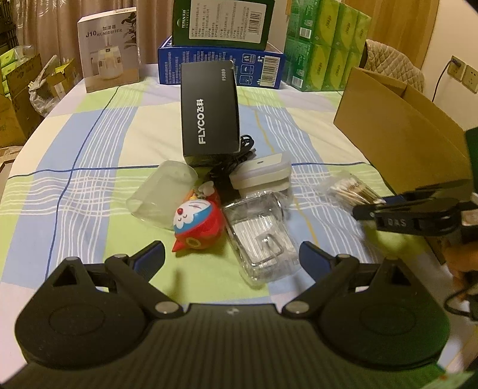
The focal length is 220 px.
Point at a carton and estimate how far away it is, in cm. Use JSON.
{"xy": [344, 35], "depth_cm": 42.2}
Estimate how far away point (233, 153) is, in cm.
17.0
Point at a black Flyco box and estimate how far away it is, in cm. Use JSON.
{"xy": [209, 112], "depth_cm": 16.2}
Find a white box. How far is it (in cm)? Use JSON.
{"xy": [107, 35], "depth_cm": 33.2}
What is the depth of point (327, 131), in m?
0.379
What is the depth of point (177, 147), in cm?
30.1
